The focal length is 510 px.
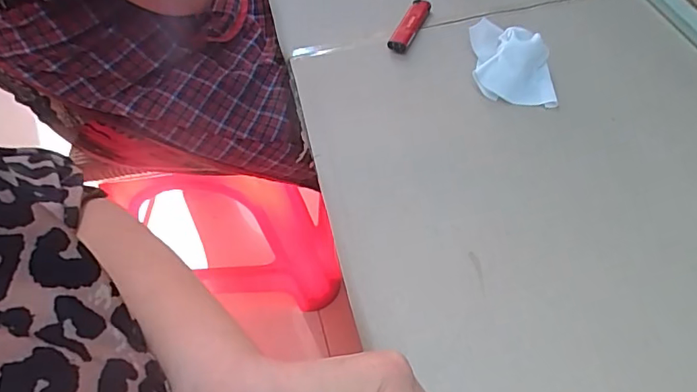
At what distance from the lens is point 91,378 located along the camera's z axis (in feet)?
0.675

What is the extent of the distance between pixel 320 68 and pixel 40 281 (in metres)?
0.311

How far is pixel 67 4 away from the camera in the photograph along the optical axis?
0.569 m

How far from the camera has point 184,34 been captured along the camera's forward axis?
64.4cm

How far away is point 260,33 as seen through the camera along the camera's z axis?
0.730 meters

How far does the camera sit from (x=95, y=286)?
0.775 ft

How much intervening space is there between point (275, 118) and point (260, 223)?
329 mm

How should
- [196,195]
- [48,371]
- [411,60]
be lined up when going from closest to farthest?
[48,371], [411,60], [196,195]

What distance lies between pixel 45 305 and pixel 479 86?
1.112 feet

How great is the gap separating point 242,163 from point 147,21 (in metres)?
0.204

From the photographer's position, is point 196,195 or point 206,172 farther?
point 196,195

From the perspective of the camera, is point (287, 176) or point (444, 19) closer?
point (444, 19)

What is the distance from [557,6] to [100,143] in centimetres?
57.3

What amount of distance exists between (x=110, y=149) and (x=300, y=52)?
1.110ft

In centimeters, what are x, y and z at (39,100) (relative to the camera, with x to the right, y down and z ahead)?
(-37.1, -11.7, 63.8)

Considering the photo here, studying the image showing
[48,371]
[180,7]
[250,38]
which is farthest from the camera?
[250,38]

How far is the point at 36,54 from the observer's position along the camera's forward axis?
585 millimetres

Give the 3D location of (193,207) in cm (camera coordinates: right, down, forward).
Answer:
(-26.2, 1.9, 89.2)

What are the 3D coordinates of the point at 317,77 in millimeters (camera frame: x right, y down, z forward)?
(-28, -109, 465)

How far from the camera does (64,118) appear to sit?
2.132 ft

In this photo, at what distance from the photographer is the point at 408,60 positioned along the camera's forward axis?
46.1 centimetres

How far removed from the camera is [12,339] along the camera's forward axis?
0.191 metres

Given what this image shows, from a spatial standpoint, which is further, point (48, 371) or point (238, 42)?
point (238, 42)
